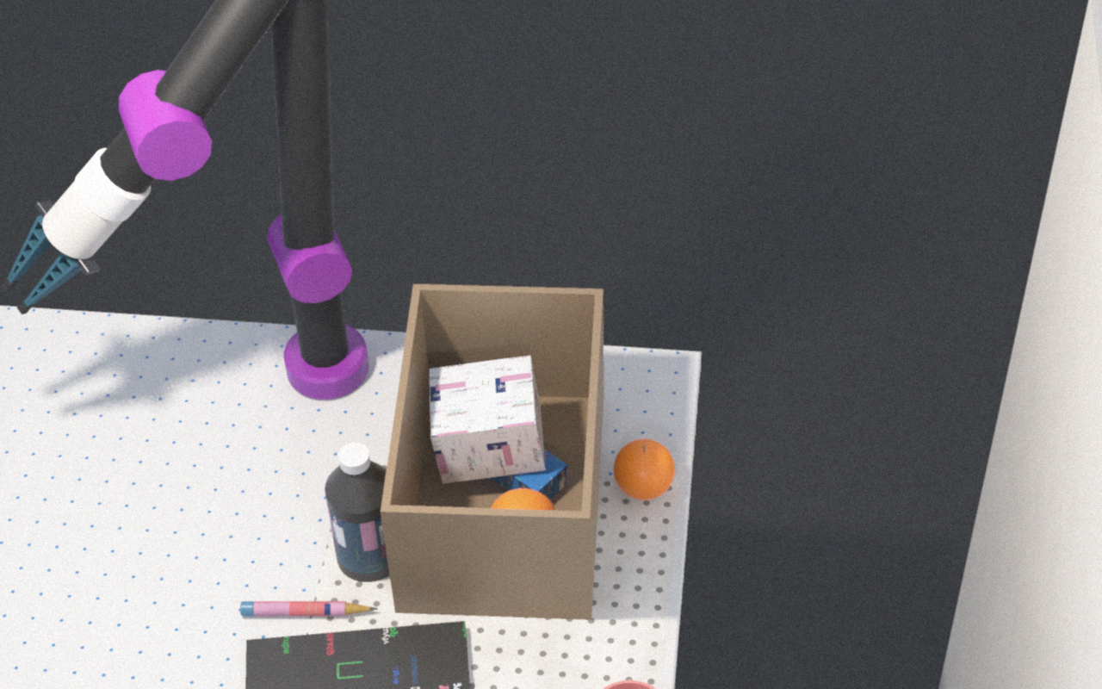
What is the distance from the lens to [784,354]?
3192mm

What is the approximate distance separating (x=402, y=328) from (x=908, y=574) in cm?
90.1

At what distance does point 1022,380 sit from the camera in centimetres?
215.0

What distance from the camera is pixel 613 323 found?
324.5cm

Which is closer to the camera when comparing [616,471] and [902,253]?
[616,471]

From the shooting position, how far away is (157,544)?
2.122 metres

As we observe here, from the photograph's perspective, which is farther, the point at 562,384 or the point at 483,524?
the point at 562,384

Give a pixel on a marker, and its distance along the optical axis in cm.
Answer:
(301,608), 204.6 cm

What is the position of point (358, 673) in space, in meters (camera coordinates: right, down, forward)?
(-0.190, 0.325, 1.994)

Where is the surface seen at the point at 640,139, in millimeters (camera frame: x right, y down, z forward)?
(156, -357, 3534)

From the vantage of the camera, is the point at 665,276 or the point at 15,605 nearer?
the point at 15,605

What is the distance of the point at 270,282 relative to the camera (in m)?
3.324

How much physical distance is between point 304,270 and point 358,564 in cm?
30.9

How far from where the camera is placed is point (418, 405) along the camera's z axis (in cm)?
213.9

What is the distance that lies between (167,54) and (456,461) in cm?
184.9

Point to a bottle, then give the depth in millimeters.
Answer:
(357,514), 1997 millimeters

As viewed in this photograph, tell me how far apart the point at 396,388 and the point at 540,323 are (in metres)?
0.206

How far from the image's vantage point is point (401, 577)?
79.08 inches

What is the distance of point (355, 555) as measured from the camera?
2049 millimetres
